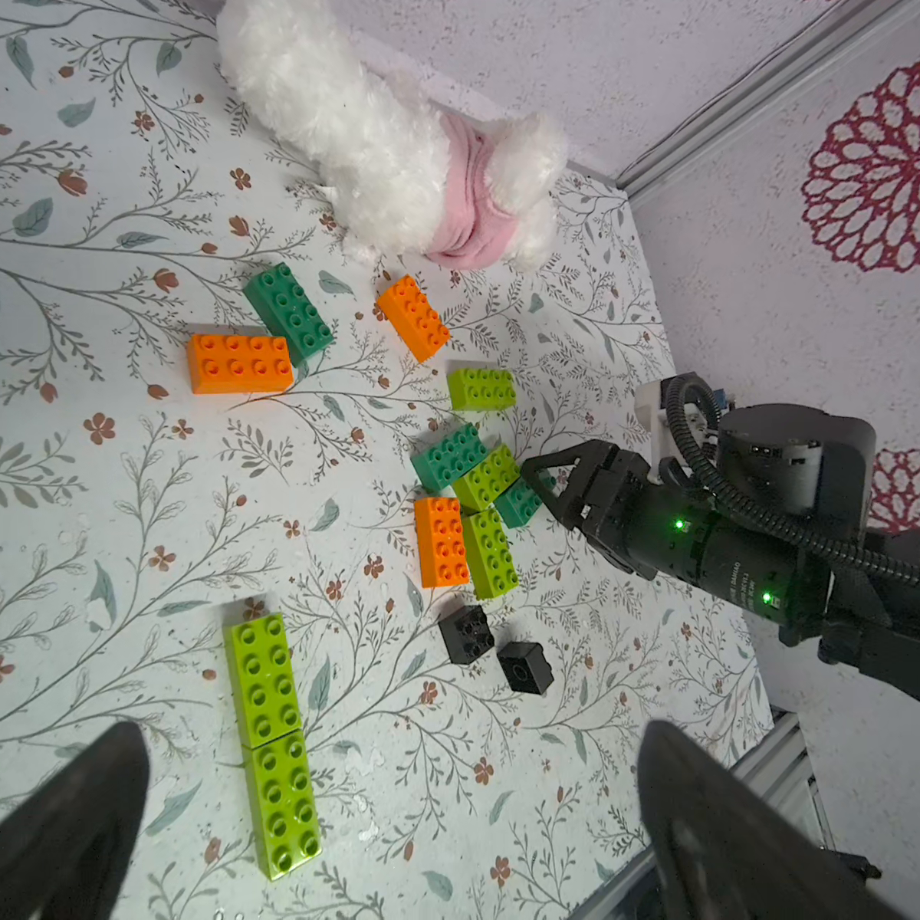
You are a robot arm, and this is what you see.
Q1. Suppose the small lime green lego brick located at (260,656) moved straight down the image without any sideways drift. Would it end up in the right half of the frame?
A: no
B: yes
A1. A

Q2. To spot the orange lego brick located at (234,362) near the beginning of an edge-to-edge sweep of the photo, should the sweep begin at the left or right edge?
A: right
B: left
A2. B

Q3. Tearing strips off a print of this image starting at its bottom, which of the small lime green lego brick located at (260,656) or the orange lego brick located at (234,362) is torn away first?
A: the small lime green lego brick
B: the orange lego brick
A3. A

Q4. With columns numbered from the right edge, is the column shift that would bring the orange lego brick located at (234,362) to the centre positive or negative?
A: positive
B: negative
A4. B

